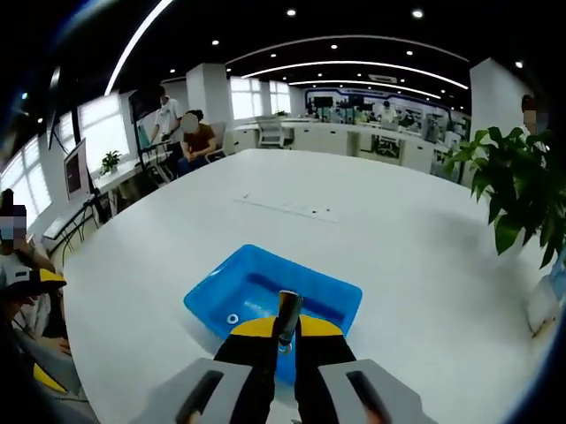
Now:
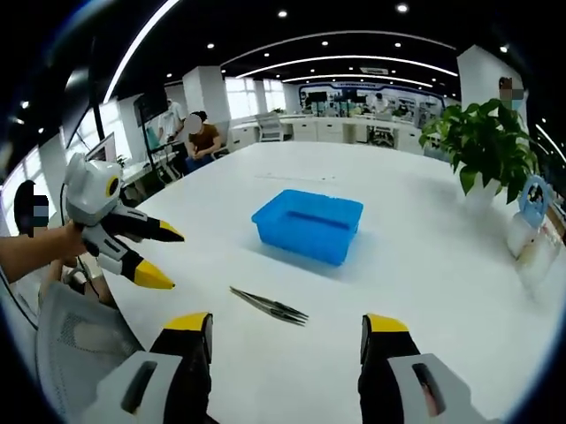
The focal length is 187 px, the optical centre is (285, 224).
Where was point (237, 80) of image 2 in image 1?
[242, 80]
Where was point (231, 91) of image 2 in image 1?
[235, 91]
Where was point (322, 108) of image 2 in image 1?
[327, 113]
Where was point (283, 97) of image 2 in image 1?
[288, 100]
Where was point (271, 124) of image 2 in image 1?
[272, 128]
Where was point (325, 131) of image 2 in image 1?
[328, 137]
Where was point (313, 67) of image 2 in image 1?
[321, 71]
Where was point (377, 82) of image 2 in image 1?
[384, 90]
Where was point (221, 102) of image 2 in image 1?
[224, 101]
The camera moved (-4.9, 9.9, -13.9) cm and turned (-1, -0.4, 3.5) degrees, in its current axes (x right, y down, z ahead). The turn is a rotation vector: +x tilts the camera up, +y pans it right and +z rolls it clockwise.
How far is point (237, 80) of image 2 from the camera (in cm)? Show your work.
In image 1: (242, 80)
Lens distortion: too large to triangulate
Estimated depth ≈ 411.5 cm
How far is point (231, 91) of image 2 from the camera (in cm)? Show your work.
In image 1: (235, 91)
Lens distortion: too large to triangulate
Estimated depth ≈ 411.5 cm
